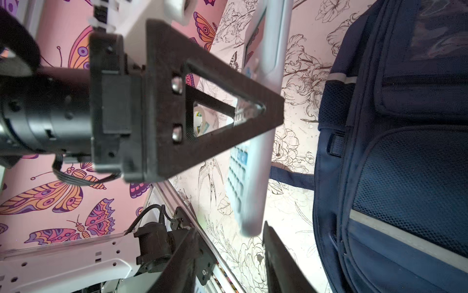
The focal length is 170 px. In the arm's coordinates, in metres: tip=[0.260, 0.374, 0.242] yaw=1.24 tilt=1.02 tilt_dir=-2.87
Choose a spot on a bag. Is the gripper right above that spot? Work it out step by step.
Bag: pixel (390, 202)
Spot straight below the gripper: (243, 232)
Offset right in the image ≈ 0.074 m
Offset up in the image ≈ 0.015 m
Image right, in the arm's axes = (cos(yaw), sin(yaw)) = (cos(1.24), sin(1.24)) = (0.325, 0.946)
Image up, in the arm's axes = (-sin(yaw), cos(yaw)) = (-0.946, 0.325)
Move = offset right × image right + offset up × image up = 0.074 × (0.325, 0.946) + 0.015 × (-0.946, 0.325) = (0.010, 0.075) m
Target = tip + move = (0.260, 0.374) + (0.010, 0.075) = (0.270, 0.449) m
Distance to move = √(0.010² + 0.075²) = 0.076 m
Lined up (within 0.02 m)? 0.076 ≥ 0.02, so no
